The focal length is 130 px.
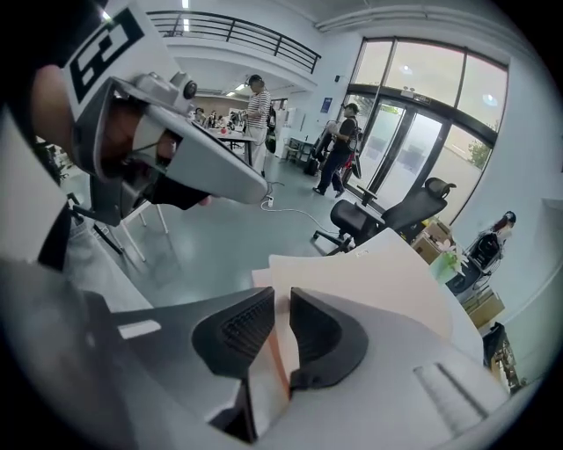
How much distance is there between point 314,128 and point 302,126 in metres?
0.568

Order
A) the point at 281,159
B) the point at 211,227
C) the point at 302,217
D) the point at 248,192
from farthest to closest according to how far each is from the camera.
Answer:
the point at 281,159 > the point at 302,217 > the point at 211,227 > the point at 248,192

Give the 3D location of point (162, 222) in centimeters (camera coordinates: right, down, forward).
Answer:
(-106.0, 0.2, 91.4)

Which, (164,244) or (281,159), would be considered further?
(281,159)

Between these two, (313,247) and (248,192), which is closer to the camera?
(248,192)

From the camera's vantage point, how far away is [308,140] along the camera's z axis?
137.04 inches

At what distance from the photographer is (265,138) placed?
1.717 metres

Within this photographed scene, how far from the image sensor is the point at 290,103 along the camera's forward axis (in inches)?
146.86

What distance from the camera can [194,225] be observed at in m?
1.169

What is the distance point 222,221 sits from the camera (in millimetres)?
1309

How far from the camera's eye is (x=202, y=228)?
116.7 cm

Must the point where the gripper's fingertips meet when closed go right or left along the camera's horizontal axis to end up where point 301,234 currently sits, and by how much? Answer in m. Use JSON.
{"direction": "right", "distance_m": 0.200}

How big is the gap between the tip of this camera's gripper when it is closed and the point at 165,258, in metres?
1.214

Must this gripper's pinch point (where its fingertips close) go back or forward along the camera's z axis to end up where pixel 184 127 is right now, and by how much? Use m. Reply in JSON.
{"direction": "back", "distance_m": 0.051}

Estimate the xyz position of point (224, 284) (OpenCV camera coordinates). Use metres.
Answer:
(-0.431, 0.451, 0.865)

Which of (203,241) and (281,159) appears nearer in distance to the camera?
(203,241)

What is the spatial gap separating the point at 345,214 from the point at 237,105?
298.92 inches

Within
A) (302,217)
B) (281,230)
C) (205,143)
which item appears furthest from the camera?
(302,217)

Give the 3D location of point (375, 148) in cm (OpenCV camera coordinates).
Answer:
(202.2, -163.5, 237.2)

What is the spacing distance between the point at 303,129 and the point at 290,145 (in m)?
0.639

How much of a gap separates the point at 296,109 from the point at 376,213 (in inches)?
144.32

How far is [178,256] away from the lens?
2.924 ft

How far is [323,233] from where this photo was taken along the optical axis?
139.2 centimetres

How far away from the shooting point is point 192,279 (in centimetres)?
80.9

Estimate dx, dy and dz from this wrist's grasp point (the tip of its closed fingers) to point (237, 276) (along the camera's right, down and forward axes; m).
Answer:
(-0.344, 0.358, 0.831)

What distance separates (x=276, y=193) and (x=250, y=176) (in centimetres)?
196.8

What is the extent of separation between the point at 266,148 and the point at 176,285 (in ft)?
7.142
